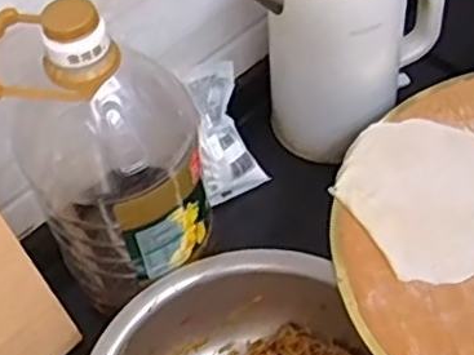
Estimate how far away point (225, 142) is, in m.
0.842
